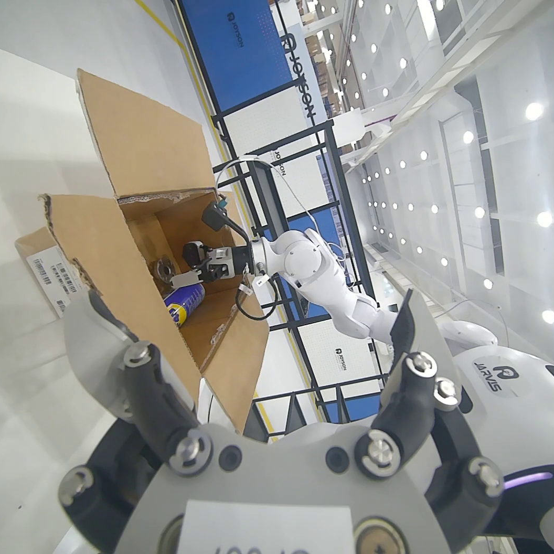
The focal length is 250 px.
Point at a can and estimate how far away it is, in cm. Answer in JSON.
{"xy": [182, 302], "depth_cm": 47.0}
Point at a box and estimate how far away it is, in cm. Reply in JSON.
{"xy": [151, 150], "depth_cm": 32.0}
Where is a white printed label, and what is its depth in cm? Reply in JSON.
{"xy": [56, 276], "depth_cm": 29.1}
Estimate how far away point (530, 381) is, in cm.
35.5
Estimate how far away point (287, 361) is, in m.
3.311
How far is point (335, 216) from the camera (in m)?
3.180
